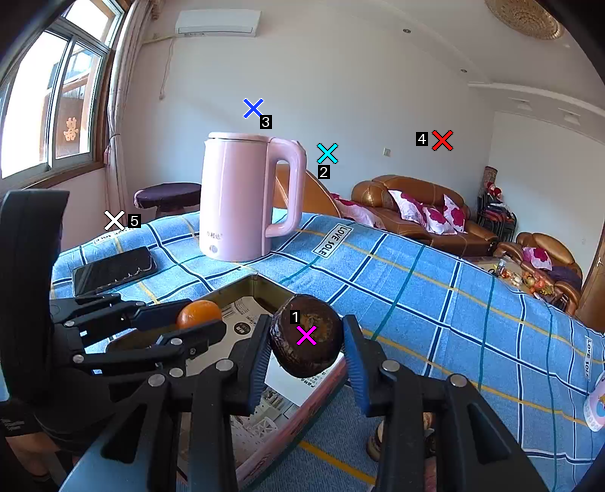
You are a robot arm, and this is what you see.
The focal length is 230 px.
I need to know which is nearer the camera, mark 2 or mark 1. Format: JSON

{"result": "mark 1"}

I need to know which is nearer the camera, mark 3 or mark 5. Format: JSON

{"result": "mark 5"}

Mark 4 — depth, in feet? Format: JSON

{"result_ft": 8.5}

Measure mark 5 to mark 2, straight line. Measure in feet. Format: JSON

{"result_ft": 7.1}

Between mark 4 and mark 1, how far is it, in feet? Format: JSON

{"result_ft": 11.9}

